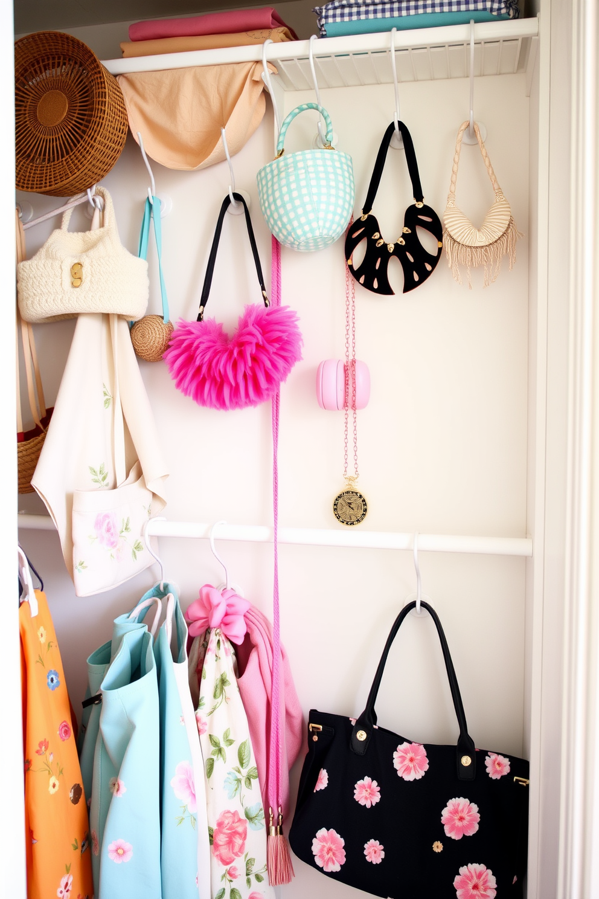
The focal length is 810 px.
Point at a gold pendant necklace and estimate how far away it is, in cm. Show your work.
Pixel: (349, 495)
Edges: (346, 263), (349, 525)
Apparent size = √((349 - 346)² + (525 - 263)²) = 262 px
Physical size ≈ 46.9 cm
Distance from the camera = focal length × physical size / apparent size = 810 × 46.9 / 262 = 145.0 cm
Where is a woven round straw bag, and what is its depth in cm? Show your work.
Pixel: (64, 116)
Edges: (55, 31), (72, 195)
Apparent size = √((72 - 55)² + (195 - 31)²) = 165 px
Physical size ≈ 28.0 cm
Distance from the camera = focal length × physical size / apparent size = 810 × 28.0 / 165 = 137.5 cm
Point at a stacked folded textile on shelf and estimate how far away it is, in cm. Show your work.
Pixel: (206, 31)
Edges: (122, 42), (291, 28)
Apparent size = √((291 - 122)² + (42 - 28)²) = 170 px
Physical size ≈ 29.4 cm
Distance from the camera = focal length × physical size / apparent size = 810 × 29.4 / 170 = 140.1 cm
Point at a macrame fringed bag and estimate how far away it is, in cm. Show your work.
Pixel: (484, 237)
Edges: (466, 121), (484, 287)
Apparent size = √((484 - 466)² + (287 - 121)²) = 167 px
Physical size ≈ 27.0 cm
Distance from the camera = focal length × physical size / apparent size = 810 × 27.0 / 167 = 131.0 cm
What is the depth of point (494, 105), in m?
1.378
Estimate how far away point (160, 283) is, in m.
1.531
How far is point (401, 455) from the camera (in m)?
1.438
